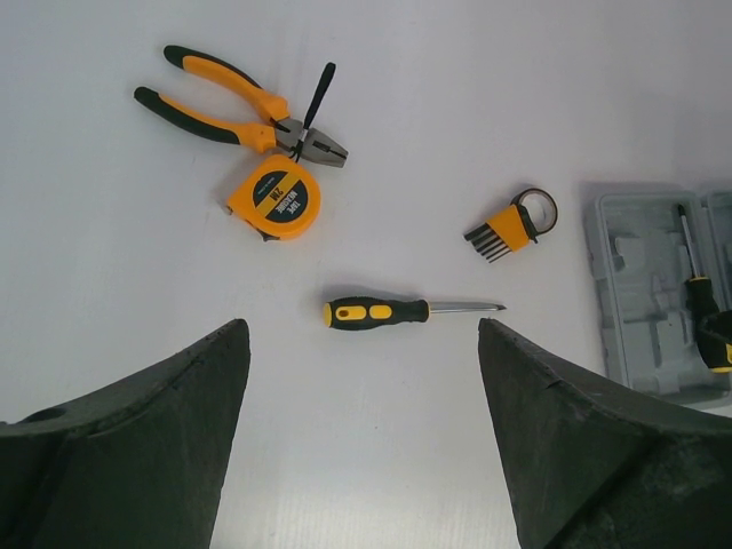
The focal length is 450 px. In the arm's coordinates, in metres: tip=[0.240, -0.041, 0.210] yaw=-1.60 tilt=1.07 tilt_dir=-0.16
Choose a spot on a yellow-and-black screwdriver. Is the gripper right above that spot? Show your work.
Yellow-and-black screwdriver: pixel (347, 313)
Going straight down, the gripper lands at: (308, 345)
Gap right in the picture: about 0.025 m
Gap up in the picture: about 0.023 m
Picture right, in the arm's axes = (cos(yaw), sin(yaw)) = (cos(-1.60), sin(-1.60)) = (-0.029, -1.000)
Picture up, in the arm's axes = (-sin(yaw), cos(yaw)) = (1.000, -0.029)
Move = gap right * picture right + gap up * picture up = 0.025 * (-0.029, -1.000) + 0.023 * (1.000, -0.029) = (0.022, -0.026) m
Target = tip + move = (0.240, -0.041) + (0.022, -0.026) = (0.262, -0.067) m
Length of the move = sqrt(0.022^2 + (-0.026)^2) = 0.034 m
Lined up (within 0.02 m)? 0.034 >= 0.02, so no
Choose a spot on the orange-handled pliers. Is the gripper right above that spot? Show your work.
Orange-handled pliers: pixel (257, 136)
Going straight down, the gripper lands at: (308, 345)
Gap right in the picture: about -0.043 m
Gap up in the picture: about 0.156 m
Picture right, in the arm's axes = (cos(yaw), sin(yaw)) = (cos(-1.60), sin(-1.60)) = (-0.029, -1.000)
Picture up, in the arm's axes = (-sin(yaw), cos(yaw)) = (1.000, -0.029)
Move = gap right * picture right + gap up * picture up = -0.043 * (-0.029, -1.000) + 0.156 * (1.000, -0.029) = (0.157, 0.038) m
Target = tip + move = (0.240, -0.041) + (0.157, 0.038) = (0.397, -0.003) m
Length of the move = sqrt(0.157^2 + 0.038^2) = 0.162 m
Lined up (within 0.02 m)? 0.162 >= 0.02, so no
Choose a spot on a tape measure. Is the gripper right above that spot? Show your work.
Tape measure: pixel (278, 199)
Going straight down, the gripper lands at: (308, 345)
Gap right in the picture: about -0.026 m
Gap up in the picture: about 0.107 m
Picture right, in the arm's axes = (cos(yaw), sin(yaw)) = (cos(-1.60), sin(-1.60)) = (-0.029, -1.000)
Picture up, in the arm's axes = (-sin(yaw), cos(yaw)) = (1.000, -0.029)
Move = gap right * picture right + gap up * picture up = -0.026 * (-0.029, -1.000) + 0.107 * (1.000, -0.029) = (0.108, 0.023) m
Target = tip + move = (0.240, -0.041) + (0.108, 0.023) = (0.348, -0.018) m
Length of the move = sqrt(0.108^2 + 0.023^2) = 0.110 m
Lined up (within 0.02 m)? 0.110 >= 0.02, so no
